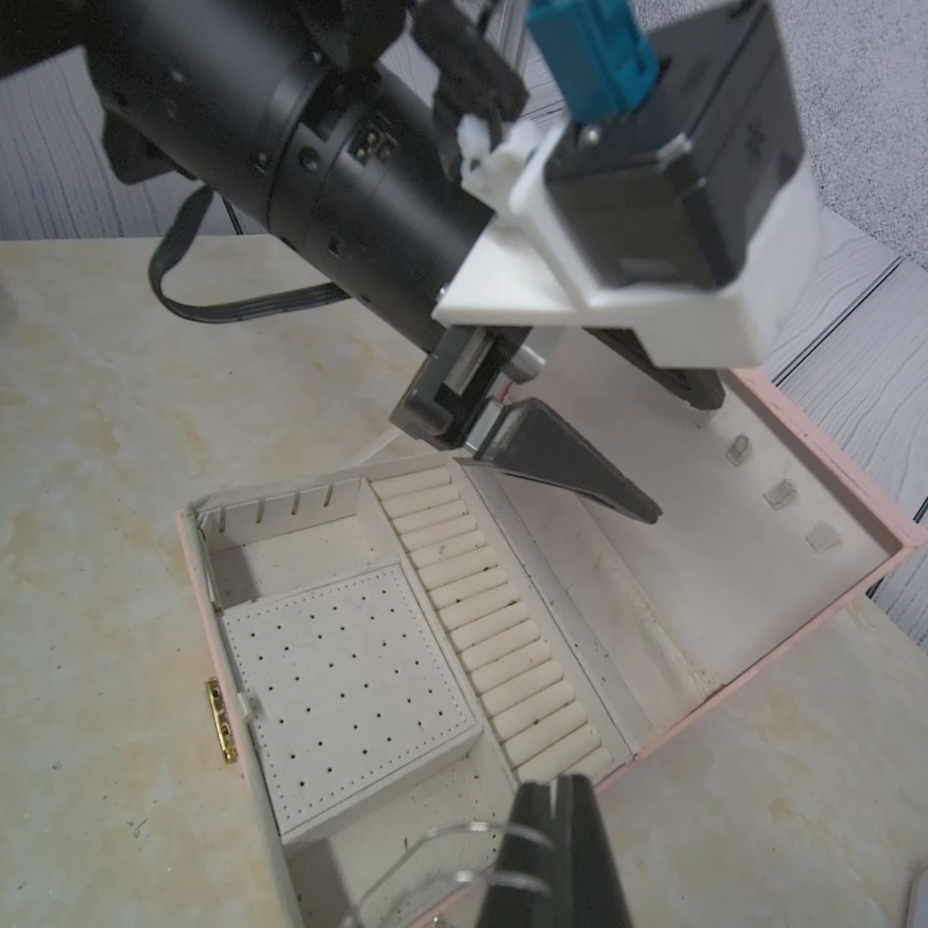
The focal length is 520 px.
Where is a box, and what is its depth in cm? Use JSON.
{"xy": [465, 636], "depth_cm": 31.8}
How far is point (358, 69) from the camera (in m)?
0.134
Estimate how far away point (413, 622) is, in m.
0.308
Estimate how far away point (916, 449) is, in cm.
49.3
